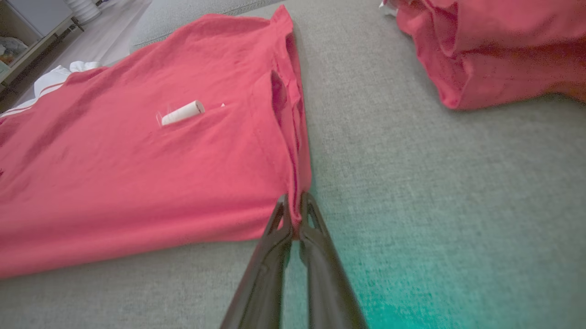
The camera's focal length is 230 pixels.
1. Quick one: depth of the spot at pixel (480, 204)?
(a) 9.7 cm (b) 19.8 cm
a
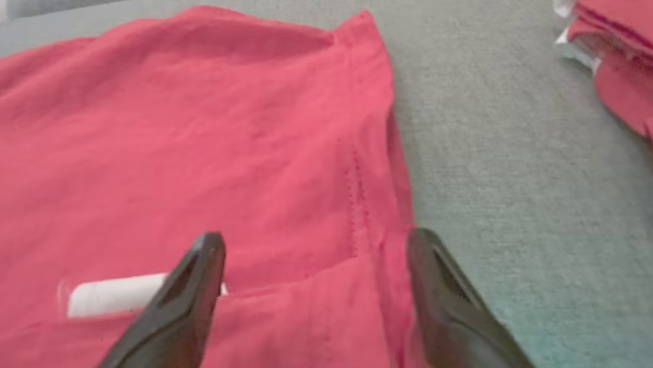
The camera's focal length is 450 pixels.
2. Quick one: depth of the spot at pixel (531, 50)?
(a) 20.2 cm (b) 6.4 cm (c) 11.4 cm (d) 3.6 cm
a
